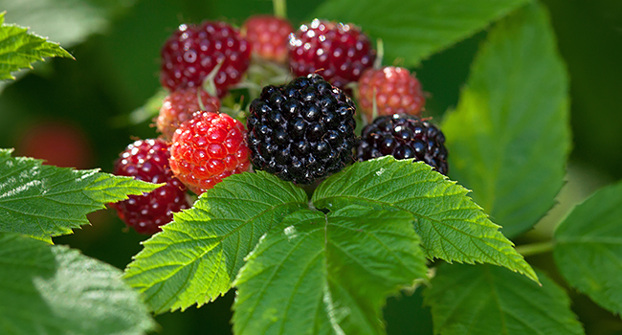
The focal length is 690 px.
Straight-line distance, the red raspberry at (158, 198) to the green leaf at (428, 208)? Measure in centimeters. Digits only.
3.7
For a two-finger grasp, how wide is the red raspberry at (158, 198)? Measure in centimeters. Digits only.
1.3
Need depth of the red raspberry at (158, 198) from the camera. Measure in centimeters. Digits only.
9.6
